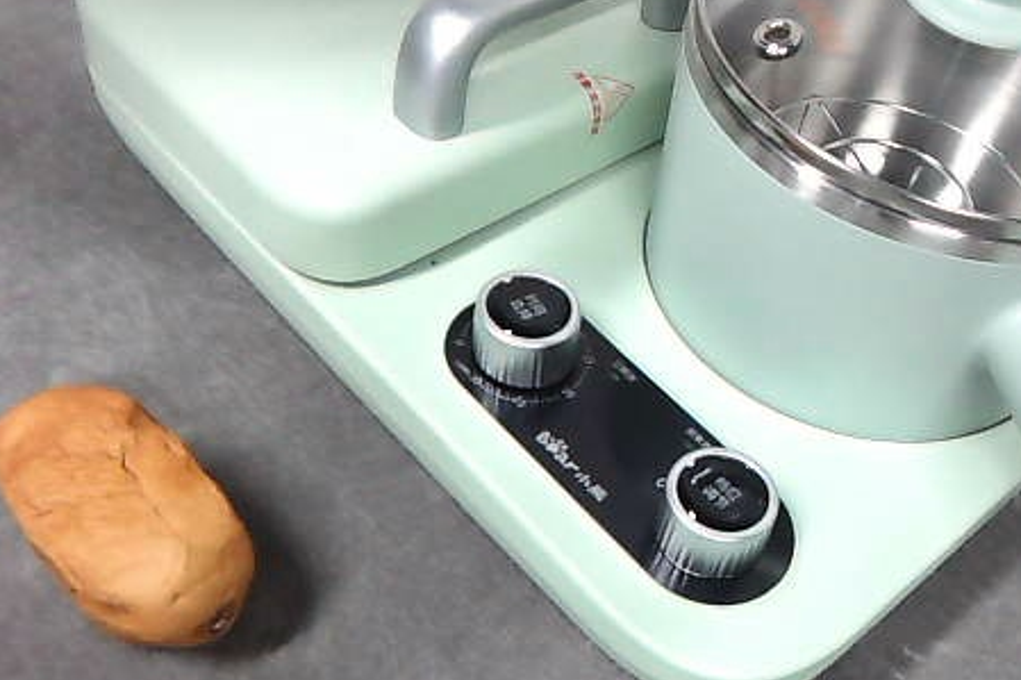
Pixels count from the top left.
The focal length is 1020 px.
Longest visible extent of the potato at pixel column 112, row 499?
91 mm
